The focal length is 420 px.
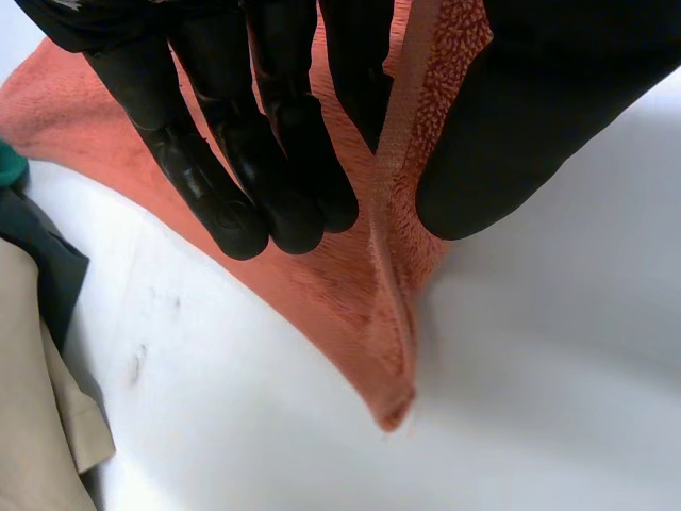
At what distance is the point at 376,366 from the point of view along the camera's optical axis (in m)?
0.173

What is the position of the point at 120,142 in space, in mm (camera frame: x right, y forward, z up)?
(-145, 272, 77)

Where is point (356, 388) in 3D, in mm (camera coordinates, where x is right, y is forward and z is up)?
(7, 176, -54)

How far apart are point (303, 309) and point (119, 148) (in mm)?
178

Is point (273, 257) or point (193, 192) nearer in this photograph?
point (193, 192)

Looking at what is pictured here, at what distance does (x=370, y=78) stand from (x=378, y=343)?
0.333 ft

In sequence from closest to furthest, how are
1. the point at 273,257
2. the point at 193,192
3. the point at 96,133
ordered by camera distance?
the point at 193,192
the point at 273,257
the point at 96,133

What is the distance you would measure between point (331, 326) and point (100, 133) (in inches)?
8.62

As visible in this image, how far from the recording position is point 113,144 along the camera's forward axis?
27.6 centimetres

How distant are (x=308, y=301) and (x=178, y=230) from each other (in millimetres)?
100

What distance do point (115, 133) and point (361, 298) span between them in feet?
0.686

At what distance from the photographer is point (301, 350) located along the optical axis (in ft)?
0.645

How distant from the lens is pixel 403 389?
16.5cm

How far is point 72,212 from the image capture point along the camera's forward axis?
0.287 m

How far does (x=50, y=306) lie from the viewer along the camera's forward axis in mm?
275

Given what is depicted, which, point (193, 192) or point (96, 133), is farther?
point (96, 133)

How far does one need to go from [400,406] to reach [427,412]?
0.035 ft

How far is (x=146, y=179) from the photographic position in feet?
0.848

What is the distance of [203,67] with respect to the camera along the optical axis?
11.4 centimetres

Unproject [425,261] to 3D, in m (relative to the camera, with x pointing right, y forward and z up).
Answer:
(0.032, 0.160, -0.001)

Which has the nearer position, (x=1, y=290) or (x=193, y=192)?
(x=193, y=192)

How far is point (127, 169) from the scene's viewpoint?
268 mm

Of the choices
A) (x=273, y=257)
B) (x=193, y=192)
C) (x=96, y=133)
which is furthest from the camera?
(x=96, y=133)
